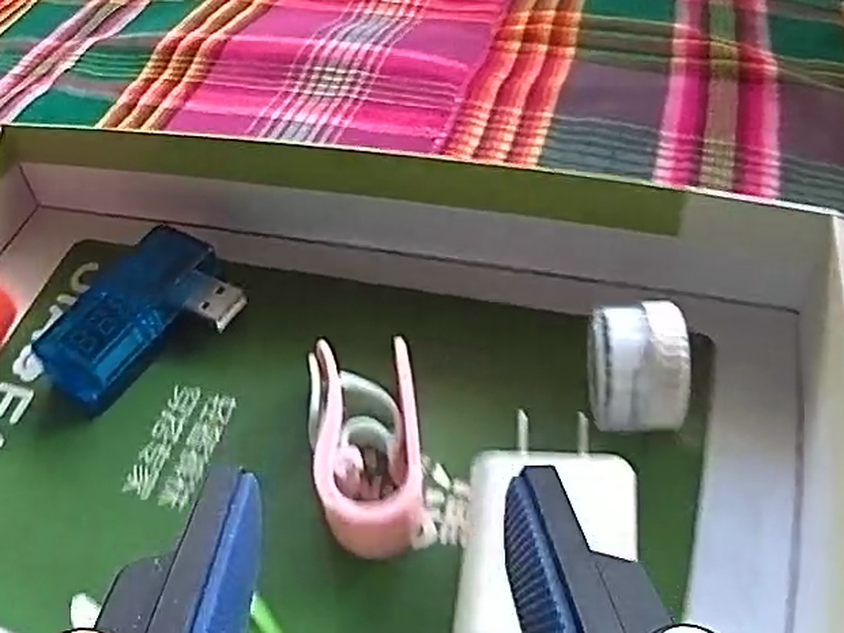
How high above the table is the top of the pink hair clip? Its top is 2.0 cm up.
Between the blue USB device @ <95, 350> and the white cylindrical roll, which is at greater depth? Farther: the blue USB device
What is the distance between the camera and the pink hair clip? About 17.1 cm from the camera.
